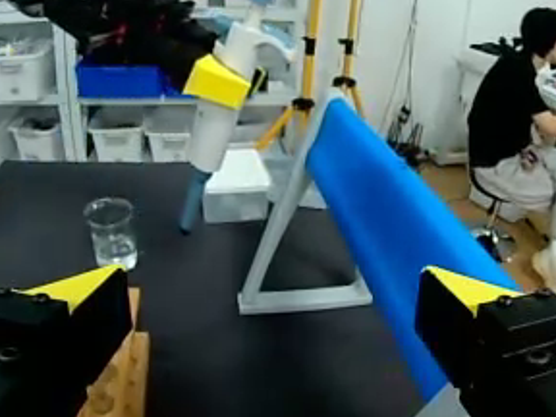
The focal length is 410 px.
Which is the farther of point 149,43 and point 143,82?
point 143,82

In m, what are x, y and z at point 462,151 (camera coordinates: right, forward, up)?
(1.378, 2.809, 0.382)

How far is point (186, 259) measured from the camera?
0.556m

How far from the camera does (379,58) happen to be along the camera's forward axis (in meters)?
2.430

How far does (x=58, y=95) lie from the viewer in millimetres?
1718

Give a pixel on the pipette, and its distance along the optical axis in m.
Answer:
(209,134), 0.297 m

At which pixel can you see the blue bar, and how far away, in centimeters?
[385,236], 23.0 centimeters

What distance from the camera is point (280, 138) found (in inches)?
90.32

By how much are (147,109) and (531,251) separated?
2.204m

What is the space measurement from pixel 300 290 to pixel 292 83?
184.2 cm

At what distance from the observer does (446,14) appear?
7.689ft

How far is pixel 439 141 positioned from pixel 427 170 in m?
0.447

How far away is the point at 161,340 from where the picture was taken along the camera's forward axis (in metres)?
0.432

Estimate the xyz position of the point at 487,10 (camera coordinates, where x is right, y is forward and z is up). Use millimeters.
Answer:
(1512, 2366, 1336)

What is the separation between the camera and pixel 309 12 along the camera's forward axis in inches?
64.43

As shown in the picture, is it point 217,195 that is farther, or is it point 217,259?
point 217,195

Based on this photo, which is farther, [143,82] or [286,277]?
[143,82]

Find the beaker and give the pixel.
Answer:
[111, 232]

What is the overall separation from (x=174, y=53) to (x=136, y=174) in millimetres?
540

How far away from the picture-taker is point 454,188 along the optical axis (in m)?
2.380
